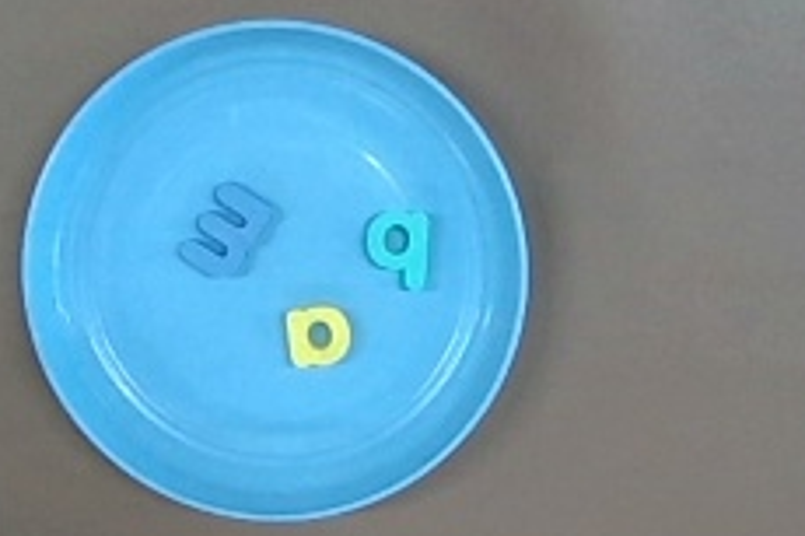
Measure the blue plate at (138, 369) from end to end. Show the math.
Real size ≈ 20.0 cm
Opposite edges: (22, 271), (530, 271)
Apparent size = 530 - 22 = 508 px
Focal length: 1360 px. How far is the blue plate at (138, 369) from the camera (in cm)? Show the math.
Depth = focal length · real size / apparent size = 1360 · 20.0 / 508 = 53.5 cm
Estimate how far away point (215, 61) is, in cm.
53.3
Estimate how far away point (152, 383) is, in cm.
55.4
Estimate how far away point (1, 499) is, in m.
0.568
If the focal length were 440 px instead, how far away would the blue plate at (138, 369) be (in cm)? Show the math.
Depth = focal length · real size / apparent size = 440 · 20.0 / 508 = 17.3 cm
